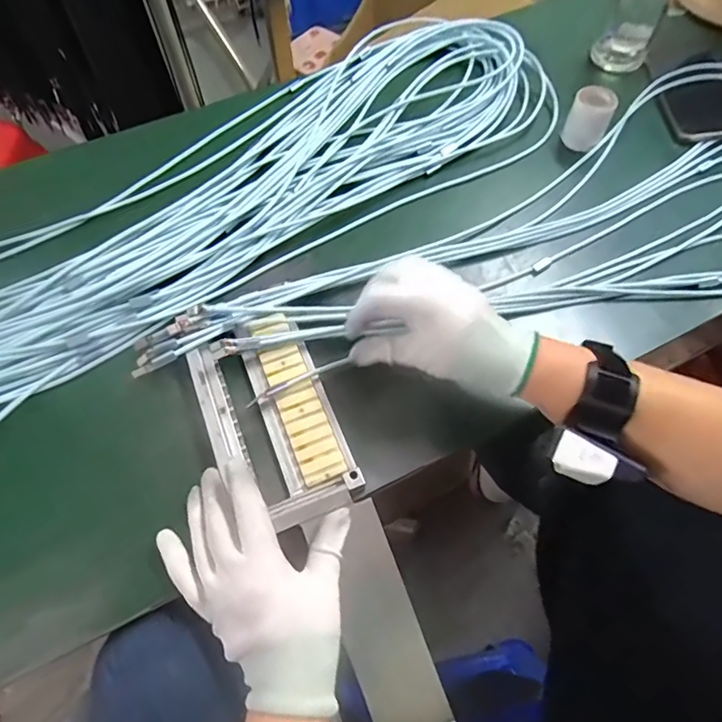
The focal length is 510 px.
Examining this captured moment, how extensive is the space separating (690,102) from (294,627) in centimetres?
74.8

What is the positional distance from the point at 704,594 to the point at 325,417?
33.1cm

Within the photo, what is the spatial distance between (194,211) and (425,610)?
825 millimetres

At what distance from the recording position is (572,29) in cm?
94.7

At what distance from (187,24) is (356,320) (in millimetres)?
2074

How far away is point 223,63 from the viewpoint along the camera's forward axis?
1952 millimetres

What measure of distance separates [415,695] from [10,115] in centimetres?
161.4

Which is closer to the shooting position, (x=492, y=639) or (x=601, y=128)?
(x=601, y=128)

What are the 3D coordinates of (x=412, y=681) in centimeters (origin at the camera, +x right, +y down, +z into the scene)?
(3.8, 23.4, 37.3)

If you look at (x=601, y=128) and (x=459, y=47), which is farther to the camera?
(x=459, y=47)

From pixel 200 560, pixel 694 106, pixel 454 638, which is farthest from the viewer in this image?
pixel 454 638

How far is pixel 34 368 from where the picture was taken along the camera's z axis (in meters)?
0.438

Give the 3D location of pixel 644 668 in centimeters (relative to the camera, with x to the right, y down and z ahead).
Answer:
(23.6, 25.6, 42.5)

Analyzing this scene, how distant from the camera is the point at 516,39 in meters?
0.608

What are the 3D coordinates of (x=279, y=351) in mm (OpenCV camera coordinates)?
(-71, -8, 444)

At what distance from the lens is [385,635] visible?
37.4 cm

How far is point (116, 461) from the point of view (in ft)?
1.281

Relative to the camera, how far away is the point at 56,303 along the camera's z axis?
469 mm

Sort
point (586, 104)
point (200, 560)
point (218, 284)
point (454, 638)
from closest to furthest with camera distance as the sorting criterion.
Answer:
point (200, 560), point (218, 284), point (586, 104), point (454, 638)

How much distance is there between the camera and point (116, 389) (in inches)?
16.76

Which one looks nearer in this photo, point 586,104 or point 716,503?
point 716,503

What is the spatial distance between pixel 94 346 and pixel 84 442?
10.0 cm

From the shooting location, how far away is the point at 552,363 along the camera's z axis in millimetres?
373
